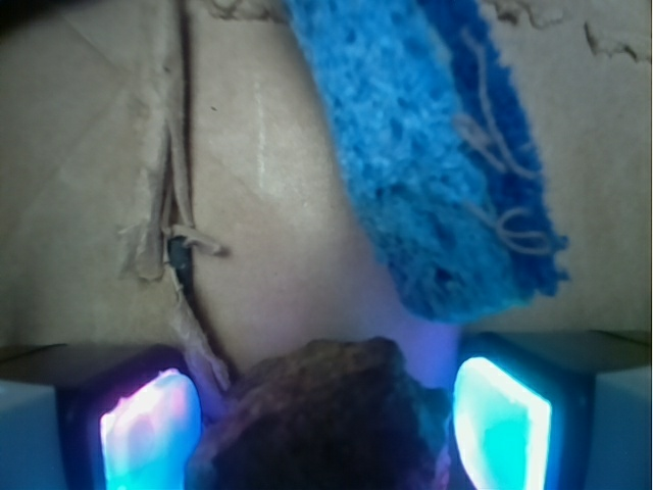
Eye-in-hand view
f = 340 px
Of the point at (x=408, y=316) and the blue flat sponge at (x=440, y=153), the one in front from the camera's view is the blue flat sponge at (x=440, y=153).
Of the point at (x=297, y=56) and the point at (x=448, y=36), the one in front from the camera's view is the point at (x=448, y=36).
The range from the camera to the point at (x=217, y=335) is 6cm.
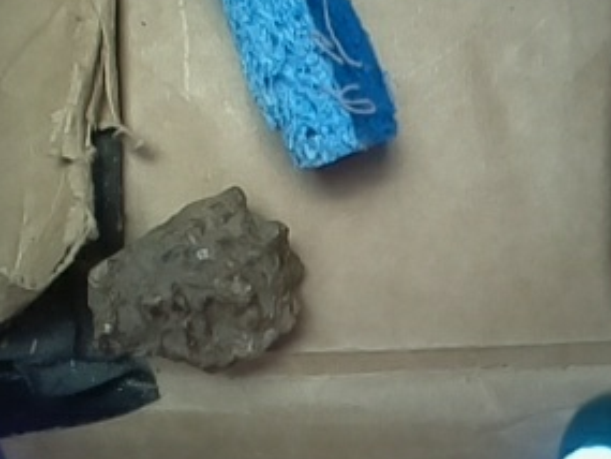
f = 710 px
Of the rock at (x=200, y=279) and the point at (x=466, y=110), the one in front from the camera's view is the rock at (x=200, y=279).
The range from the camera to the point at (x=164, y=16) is 15cm.
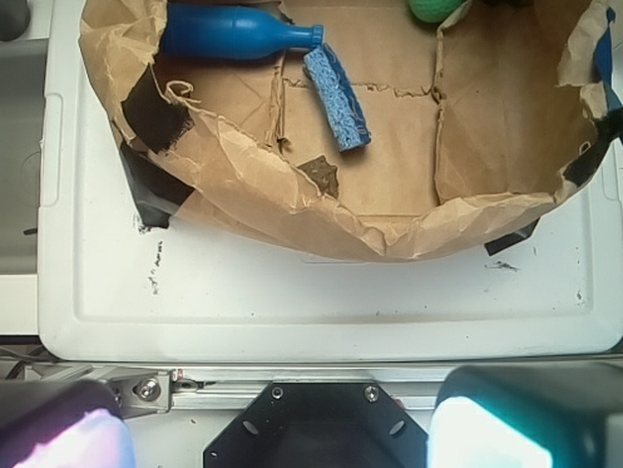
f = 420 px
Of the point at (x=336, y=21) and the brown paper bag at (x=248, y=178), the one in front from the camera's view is the brown paper bag at (x=248, y=178).
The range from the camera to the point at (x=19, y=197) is 34cm.
